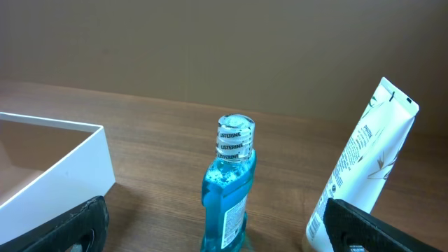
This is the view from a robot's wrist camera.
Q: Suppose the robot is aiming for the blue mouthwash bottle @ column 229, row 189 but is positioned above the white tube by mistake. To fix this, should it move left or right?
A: Left.
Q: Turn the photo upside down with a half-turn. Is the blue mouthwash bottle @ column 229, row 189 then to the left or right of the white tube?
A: Right.
